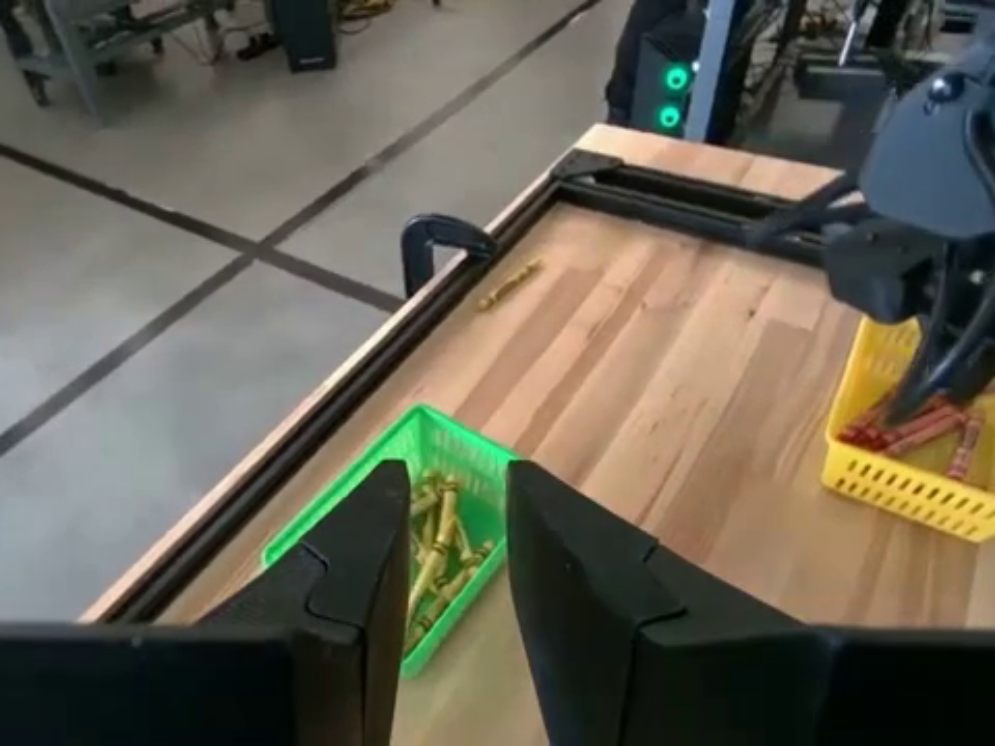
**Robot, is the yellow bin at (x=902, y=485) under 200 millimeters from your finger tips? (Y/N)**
N

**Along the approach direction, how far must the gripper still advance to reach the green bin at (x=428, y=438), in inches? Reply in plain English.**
The approach-axis offset between the TCP and the green bin at (x=428, y=438) is 13 inches.

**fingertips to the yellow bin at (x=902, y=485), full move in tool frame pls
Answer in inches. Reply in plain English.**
In the end effector's own frame, reaching the yellow bin at (x=902, y=485) takes a move of 12 inches right, 6 inches down and 10 inches forward.

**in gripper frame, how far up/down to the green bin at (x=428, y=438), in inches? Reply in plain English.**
The TCP, moving up or down in the gripper's frame to center on the green bin at (x=428, y=438), needs to go 6 inches down.

